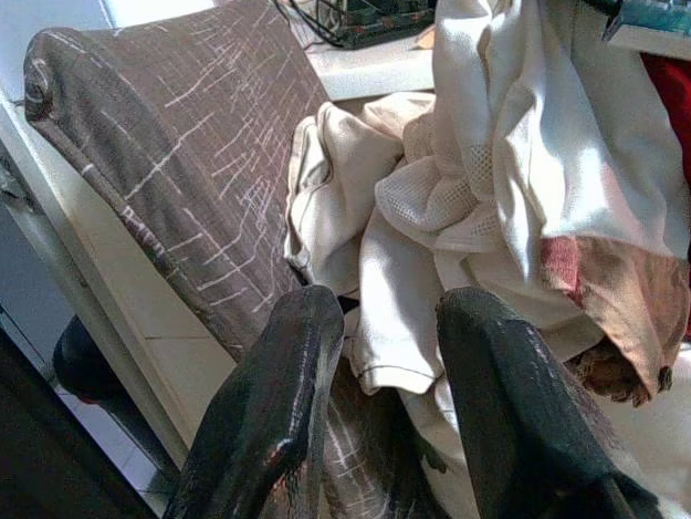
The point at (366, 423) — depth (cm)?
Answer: approximately 39.1 cm
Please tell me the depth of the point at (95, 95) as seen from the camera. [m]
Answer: approximately 0.242 m
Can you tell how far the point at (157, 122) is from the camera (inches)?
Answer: approximately 10.2 in
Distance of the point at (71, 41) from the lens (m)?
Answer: approximately 0.237 m
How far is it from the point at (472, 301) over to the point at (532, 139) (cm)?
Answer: approximately 15.7 cm
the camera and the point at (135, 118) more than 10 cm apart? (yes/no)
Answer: yes
